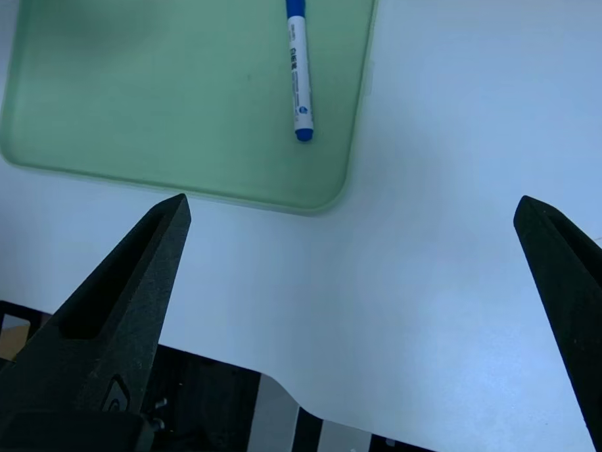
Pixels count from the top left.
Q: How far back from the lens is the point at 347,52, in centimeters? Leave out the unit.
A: 37.0
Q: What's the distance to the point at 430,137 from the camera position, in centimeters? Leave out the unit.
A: 34.8
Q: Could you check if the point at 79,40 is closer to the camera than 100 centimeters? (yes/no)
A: Yes
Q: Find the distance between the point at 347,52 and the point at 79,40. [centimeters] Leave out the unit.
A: 28.7
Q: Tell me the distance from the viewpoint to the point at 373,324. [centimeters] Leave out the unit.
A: 35.2
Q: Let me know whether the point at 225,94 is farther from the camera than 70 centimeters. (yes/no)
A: No
